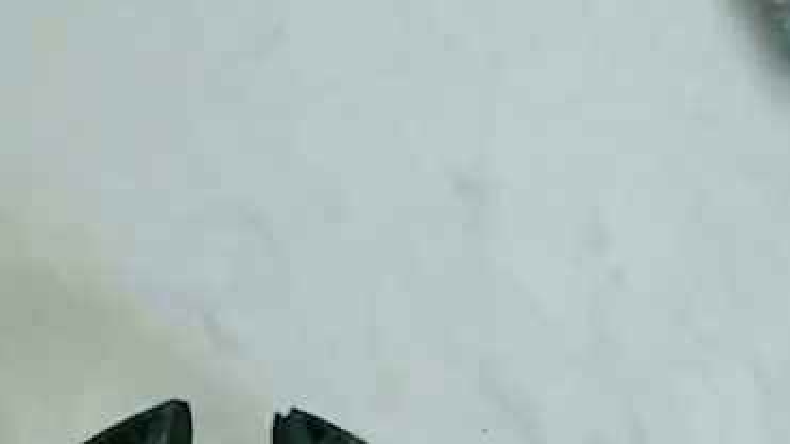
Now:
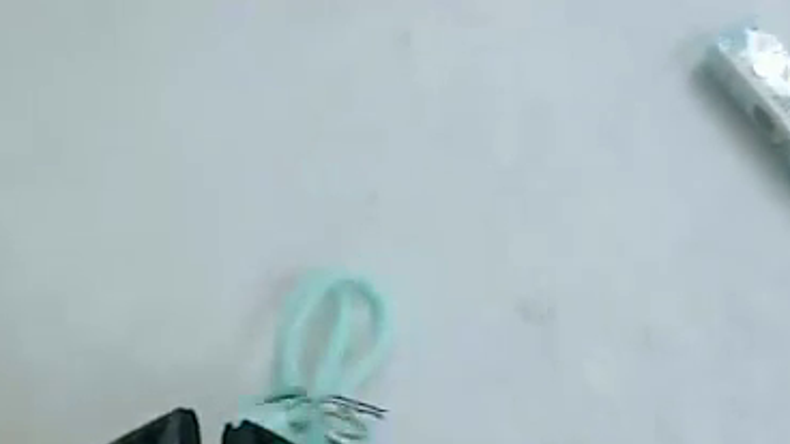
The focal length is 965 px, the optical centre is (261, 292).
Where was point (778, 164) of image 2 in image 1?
[774, 29]
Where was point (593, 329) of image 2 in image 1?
[533, 209]
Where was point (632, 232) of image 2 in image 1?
[593, 97]
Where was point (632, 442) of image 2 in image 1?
[558, 342]
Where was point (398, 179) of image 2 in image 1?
[324, 3]
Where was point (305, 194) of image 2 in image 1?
[210, 11]
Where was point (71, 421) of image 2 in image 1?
out of view
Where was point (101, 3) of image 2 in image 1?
out of view
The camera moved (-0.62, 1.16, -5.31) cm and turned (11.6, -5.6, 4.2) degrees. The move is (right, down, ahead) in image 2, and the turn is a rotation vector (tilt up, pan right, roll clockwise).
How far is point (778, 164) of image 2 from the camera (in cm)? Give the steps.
In image 1: (774, 29)
Lens distortion: small
With the camera's turn undone = (774, 29) rotated by (-11.6, 5.6, -4.2) degrees = (865, 181)
Parallax in x = 865 - 778 = 87 px
Pixels from centre = 865 - 261 = 604 px
Depth = (focal length × move right - pixels from centre × move ahead) / parallax = (965 × (-0.62) - 604 × (-5.31)) / 87 = (-598.3 - (-3207.24)) / 87 = 2608.94 / 87 = 30.0 cm
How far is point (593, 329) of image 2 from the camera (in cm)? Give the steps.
In image 1: (533, 209)
Lens distortion: small
With the camera's turn undone = (533, 209) rotated by (-11.6, 5.6, -4.2) degrees = (639, 382)
Parallax in y = 382 - 329 = 53 px
Pixels from centre = 382 - 292 = 90 px
Depth = (focal length × move down - pixels from centre × move ahead) / parallax = (965 × 1.16 - 90 × (-5.31)) / 53 = (1119.4 - (-477.9)) / 53 = 1597.3 / 53 = 30.1 cm
